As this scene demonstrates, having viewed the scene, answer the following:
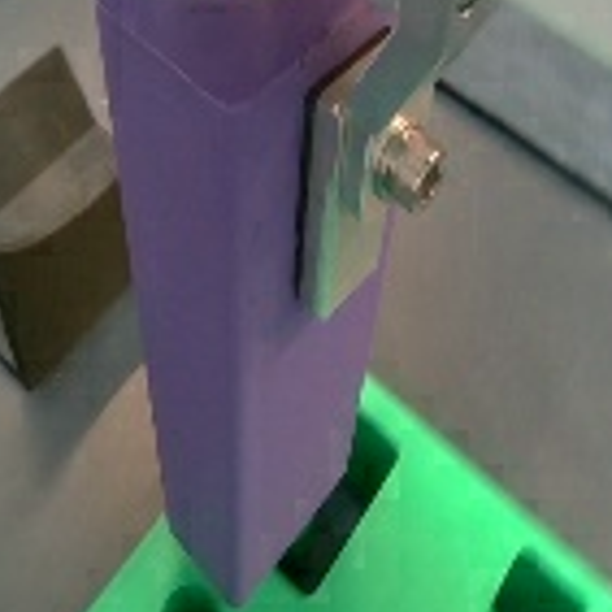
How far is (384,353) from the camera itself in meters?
0.350

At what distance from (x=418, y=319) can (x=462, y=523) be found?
4.81 inches

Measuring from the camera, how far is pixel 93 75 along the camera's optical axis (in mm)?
433

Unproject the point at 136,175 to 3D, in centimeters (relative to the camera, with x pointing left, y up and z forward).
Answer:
(3.7, 2.2, 14.9)

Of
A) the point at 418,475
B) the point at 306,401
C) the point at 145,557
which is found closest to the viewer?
the point at 306,401

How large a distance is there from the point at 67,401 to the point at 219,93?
231 mm

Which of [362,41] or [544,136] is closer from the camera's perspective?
[362,41]

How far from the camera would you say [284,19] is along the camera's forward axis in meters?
0.133

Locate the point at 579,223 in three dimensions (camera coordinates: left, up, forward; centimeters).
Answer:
(-15.7, 3.5, 40.9)

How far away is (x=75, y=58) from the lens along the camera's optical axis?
0.439m

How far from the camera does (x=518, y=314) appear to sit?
1.219 feet

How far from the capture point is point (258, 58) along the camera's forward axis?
0.125 metres

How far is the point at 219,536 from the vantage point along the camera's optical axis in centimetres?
20.3

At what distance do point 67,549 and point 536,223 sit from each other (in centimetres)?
28.9

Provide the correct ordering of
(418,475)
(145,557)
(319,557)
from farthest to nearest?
(319,557) → (418,475) → (145,557)

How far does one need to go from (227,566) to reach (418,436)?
0.094 metres

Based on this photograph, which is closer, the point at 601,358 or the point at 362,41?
the point at 362,41

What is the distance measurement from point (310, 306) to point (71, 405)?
19.5cm

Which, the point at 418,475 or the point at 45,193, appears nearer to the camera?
the point at 418,475

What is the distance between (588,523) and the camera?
31.6 cm

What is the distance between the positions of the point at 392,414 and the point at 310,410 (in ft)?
0.279

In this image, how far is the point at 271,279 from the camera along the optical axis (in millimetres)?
153

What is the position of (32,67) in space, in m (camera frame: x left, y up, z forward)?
(0.154, 0.101, 0.376)
